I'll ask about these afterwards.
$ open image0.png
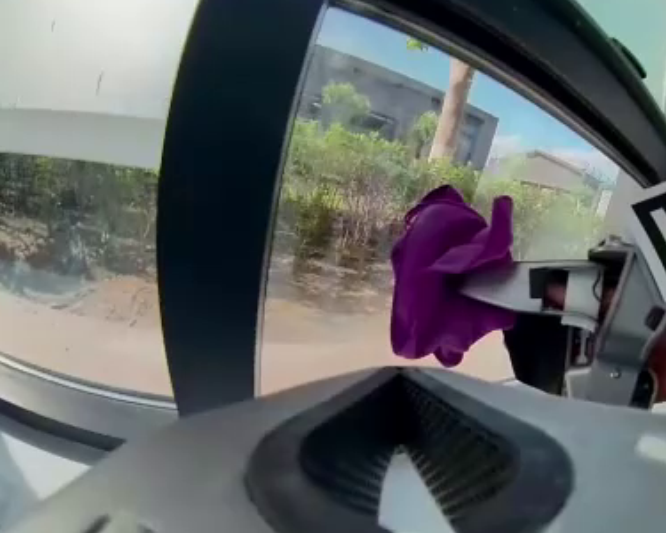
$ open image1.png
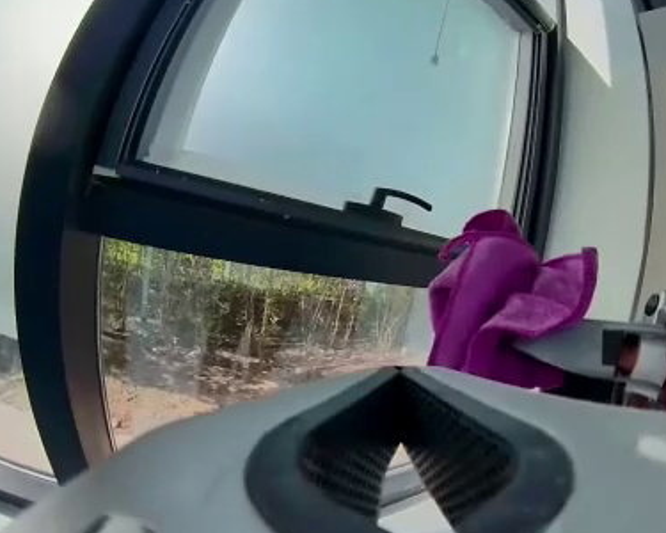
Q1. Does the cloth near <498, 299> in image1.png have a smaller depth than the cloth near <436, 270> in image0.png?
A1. yes

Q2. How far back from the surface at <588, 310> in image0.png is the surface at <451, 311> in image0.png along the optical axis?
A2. about 7.7 cm

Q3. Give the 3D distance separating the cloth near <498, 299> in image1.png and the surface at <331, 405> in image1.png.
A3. about 12.4 cm

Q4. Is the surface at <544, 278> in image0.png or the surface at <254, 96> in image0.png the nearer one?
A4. the surface at <544, 278> in image0.png

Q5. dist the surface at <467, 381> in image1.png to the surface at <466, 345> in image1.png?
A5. about 7.1 cm

